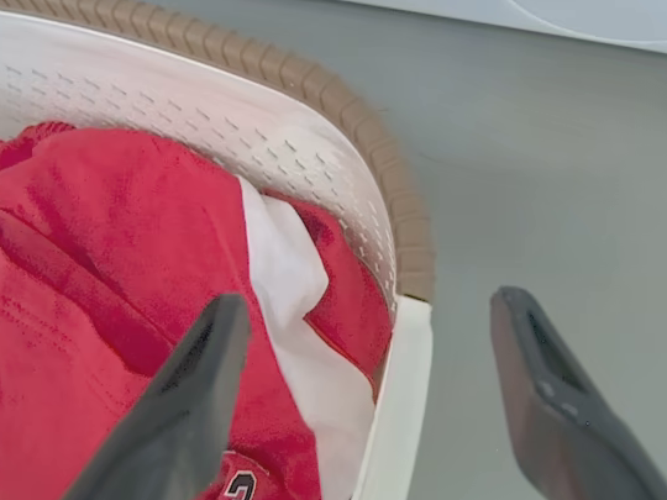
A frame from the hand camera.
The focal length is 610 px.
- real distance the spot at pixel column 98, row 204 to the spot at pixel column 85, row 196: 0.6 cm
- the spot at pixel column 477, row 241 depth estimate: 30.7 cm
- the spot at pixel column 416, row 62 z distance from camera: 31.7 cm
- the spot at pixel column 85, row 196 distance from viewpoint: 25.1 cm
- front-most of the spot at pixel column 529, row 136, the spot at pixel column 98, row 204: the spot at pixel column 98, row 204
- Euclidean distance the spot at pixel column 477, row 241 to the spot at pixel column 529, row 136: 6.3 cm
